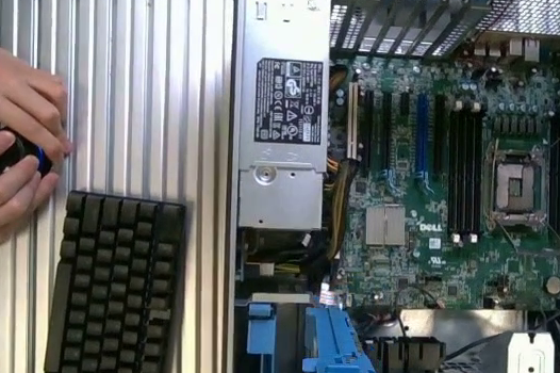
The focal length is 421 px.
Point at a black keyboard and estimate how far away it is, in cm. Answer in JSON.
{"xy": [109, 327], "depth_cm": 43.6}
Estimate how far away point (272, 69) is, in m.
0.317
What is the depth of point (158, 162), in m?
0.476
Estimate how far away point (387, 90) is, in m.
0.477
